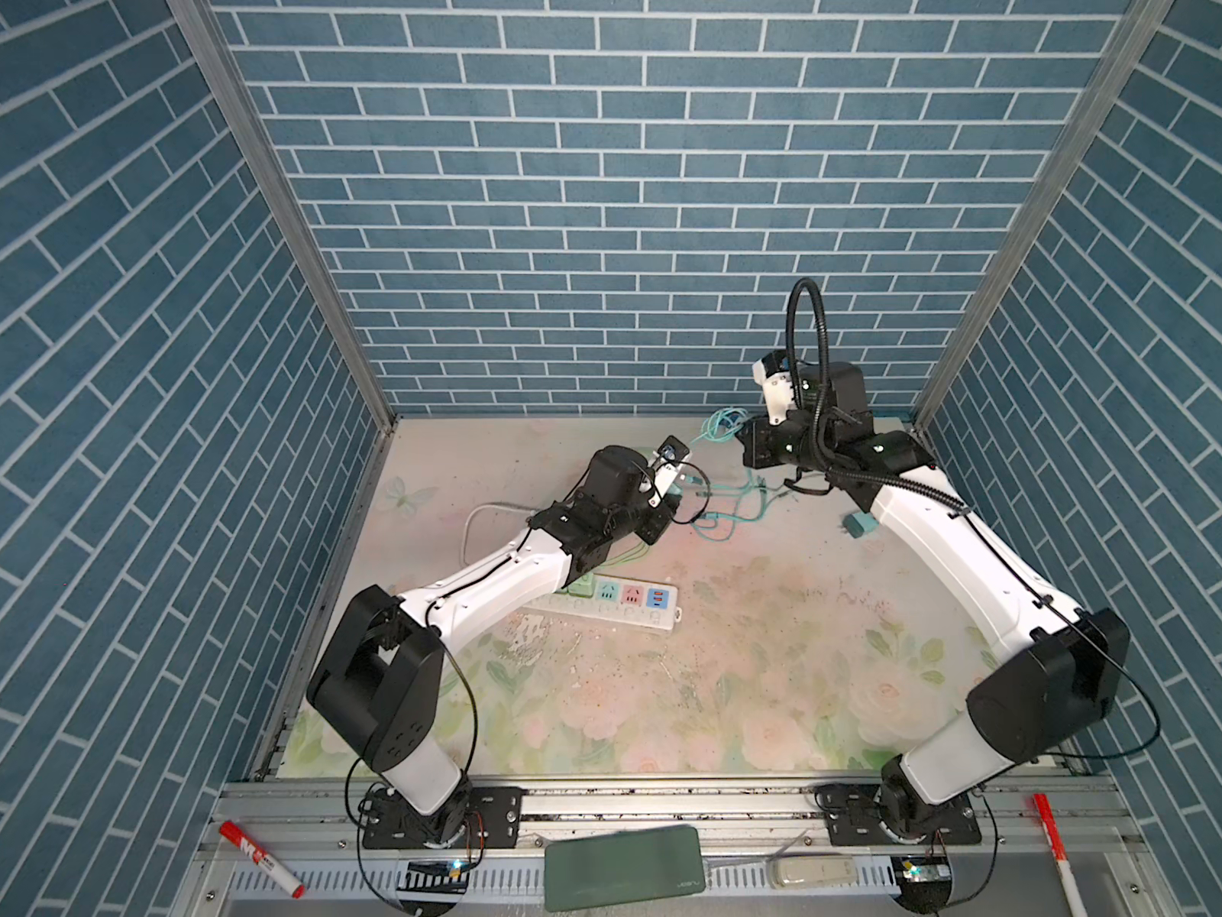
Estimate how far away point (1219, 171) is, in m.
0.639
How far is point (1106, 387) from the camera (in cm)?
78.8
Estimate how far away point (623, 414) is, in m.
1.277
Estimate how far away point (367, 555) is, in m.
1.029
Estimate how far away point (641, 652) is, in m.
0.903
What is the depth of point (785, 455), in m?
0.699
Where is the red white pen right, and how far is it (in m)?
(1058, 846), 0.723 m
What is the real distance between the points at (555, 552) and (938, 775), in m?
0.479
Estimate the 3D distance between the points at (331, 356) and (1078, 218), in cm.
127.3
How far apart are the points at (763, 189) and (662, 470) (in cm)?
50.6
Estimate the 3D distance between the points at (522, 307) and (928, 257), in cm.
74.0
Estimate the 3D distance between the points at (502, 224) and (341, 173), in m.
0.251
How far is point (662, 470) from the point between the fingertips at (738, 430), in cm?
15.3
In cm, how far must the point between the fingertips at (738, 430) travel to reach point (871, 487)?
28.2
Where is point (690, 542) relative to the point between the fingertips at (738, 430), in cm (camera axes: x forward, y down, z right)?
21.3, 19.1, -4.9
